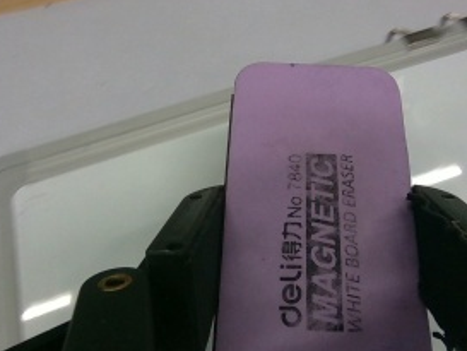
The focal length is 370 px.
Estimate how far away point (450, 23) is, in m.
0.191
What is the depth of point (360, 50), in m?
0.197
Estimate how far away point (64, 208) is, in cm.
15.0
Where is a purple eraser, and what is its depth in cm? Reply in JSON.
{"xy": [324, 343], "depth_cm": 7.6}
